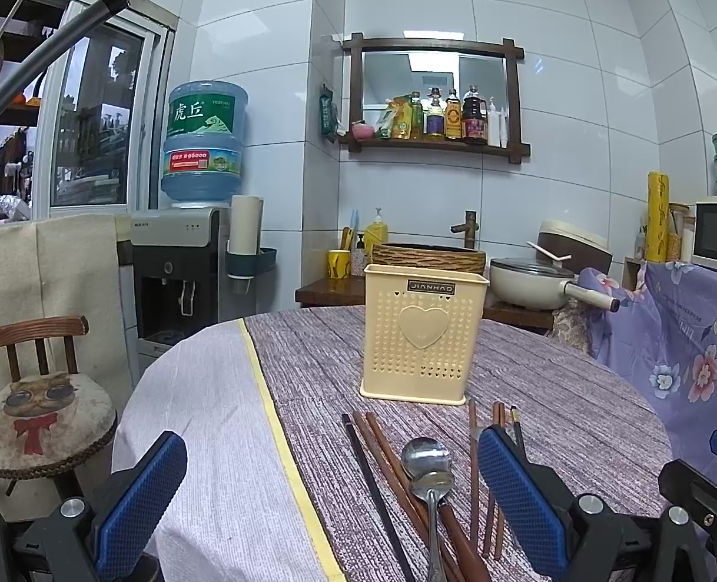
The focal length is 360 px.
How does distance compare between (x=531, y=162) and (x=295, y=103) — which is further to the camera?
(x=531, y=162)

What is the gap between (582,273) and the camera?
0.98 meters

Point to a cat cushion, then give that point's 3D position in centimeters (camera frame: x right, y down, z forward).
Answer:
(42, 421), at (-53.4, 20.7, 40.4)

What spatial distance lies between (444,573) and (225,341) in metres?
0.50

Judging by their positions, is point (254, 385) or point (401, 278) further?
point (254, 385)

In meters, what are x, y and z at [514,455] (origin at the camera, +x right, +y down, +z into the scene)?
(0.044, 0.044, 0.087)

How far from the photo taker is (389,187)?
4.738 feet

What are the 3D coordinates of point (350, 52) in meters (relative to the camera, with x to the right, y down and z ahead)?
(-0.013, -1.057, 1.340)

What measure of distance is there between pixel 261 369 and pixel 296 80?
1.00 meters

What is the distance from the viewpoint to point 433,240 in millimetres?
1437

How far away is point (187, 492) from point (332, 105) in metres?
1.26

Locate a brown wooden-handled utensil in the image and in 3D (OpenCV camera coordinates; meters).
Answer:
(465, 551), at (0.076, 0.170, 0.188)

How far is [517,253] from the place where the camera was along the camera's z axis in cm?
137.2

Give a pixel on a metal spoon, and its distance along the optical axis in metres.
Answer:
(427, 492), 0.242 metres

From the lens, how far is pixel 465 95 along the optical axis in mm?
1281

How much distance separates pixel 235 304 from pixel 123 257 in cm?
39.8

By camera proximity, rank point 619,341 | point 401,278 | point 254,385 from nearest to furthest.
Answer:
point 401,278, point 254,385, point 619,341

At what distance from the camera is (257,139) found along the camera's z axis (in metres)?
1.11

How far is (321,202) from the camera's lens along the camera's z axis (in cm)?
128.9

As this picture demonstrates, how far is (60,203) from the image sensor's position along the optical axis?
74.4 cm

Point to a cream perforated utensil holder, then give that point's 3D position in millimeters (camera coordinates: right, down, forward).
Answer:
(421, 339), at (72, 54, 404)
